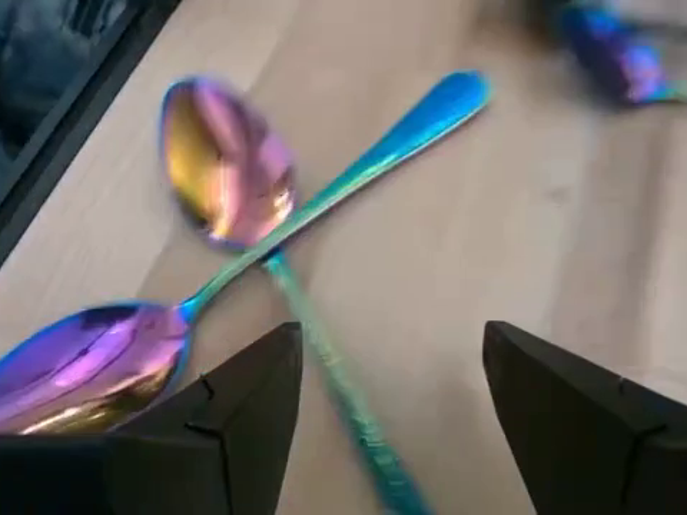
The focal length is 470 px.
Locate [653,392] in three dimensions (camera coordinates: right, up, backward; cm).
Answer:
(4.7, -2.0, -6.8)

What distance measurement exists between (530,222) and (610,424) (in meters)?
0.087

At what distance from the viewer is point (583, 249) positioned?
135mm

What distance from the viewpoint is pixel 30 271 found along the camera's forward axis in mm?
140

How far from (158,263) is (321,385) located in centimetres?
6.1

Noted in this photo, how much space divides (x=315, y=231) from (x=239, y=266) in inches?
0.98

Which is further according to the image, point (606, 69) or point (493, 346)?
point (606, 69)

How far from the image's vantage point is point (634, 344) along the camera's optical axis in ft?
0.404

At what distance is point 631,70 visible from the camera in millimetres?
148

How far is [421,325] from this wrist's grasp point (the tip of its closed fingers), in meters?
0.022

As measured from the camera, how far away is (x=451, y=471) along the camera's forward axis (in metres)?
0.115

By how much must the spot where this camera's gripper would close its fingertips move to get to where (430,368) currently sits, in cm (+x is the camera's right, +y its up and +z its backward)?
(1.2, -1.1, -1.5)

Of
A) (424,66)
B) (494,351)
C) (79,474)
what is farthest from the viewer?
(424,66)

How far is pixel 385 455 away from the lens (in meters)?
0.115

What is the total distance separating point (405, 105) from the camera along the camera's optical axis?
6.20 inches

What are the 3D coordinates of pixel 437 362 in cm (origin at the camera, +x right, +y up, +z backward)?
(2.5, -2.9, -12.5)

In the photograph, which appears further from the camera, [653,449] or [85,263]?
[85,263]

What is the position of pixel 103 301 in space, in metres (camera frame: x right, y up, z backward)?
(-0.070, -0.013, -0.135)

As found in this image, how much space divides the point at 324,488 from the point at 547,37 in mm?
168

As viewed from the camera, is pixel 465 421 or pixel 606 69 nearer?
pixel 465 421

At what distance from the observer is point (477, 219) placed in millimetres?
141

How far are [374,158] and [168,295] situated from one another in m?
0.075

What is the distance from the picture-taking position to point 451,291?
0.132 m

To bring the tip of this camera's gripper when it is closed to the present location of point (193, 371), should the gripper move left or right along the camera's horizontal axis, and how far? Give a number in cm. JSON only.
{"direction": "left", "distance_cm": 5.3}

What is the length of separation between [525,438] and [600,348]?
54 mm

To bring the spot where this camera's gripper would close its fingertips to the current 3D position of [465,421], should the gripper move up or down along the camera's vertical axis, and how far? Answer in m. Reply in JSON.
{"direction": "down", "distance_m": 0.024}

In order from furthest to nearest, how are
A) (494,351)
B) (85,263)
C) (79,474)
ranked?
(85,263) → (494,351) → (79,474)
